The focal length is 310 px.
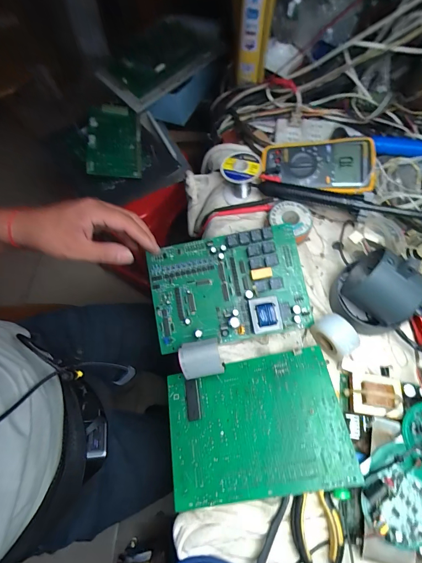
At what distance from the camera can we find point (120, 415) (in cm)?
59.3

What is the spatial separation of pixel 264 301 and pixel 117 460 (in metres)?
0.36

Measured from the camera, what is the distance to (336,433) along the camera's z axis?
1.212ft

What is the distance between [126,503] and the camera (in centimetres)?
51.3

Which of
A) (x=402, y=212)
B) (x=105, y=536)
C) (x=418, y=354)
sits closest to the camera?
(x=418, y=354)

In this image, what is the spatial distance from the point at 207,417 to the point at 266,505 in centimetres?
11.7

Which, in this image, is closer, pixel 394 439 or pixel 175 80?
pixel 394 439

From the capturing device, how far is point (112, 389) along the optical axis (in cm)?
51.9

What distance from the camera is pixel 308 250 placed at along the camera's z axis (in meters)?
0.51

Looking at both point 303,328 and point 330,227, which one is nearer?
point 303,328

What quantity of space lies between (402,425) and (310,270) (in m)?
0.23

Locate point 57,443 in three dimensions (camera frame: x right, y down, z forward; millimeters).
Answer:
(-202, 214, 411)

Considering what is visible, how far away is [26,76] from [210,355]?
1.45 m

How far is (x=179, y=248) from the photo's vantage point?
480 mm

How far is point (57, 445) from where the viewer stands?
0.41 m

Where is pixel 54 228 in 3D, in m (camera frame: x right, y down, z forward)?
(-0.167, -0.056, 0.333)

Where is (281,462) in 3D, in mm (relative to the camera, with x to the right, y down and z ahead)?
(84, 215, 370)

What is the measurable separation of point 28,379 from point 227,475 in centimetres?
27.0

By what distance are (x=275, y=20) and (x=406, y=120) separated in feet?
1.20

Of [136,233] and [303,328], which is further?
[303,328]

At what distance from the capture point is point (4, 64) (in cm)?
119.5

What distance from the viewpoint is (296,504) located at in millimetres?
369

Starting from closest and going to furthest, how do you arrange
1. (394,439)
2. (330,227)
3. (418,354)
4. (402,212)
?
(394,439) → (418,354) → (402,212) → (330,227)
